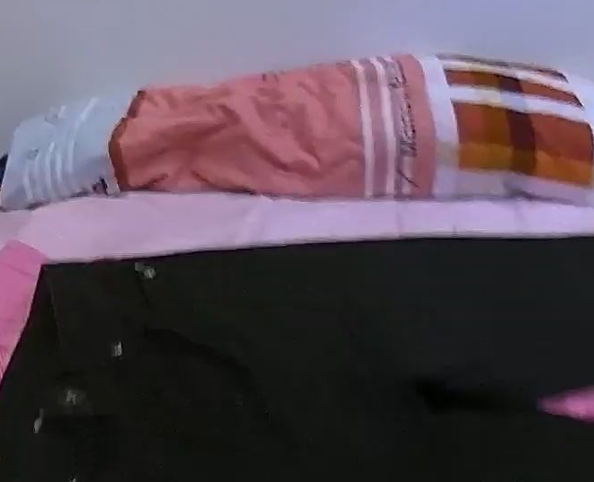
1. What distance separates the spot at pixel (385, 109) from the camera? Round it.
The depth is 0.64 m.
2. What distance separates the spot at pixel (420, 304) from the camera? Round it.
The depth is 0.45 m.
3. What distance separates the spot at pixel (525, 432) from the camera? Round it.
The depth is 0.30 m.
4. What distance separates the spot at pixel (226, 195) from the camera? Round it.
The depth is 0.66 m.
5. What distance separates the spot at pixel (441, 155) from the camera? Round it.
The depth is 0.62 m.
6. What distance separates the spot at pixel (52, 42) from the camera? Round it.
The depth is 0.74 m.
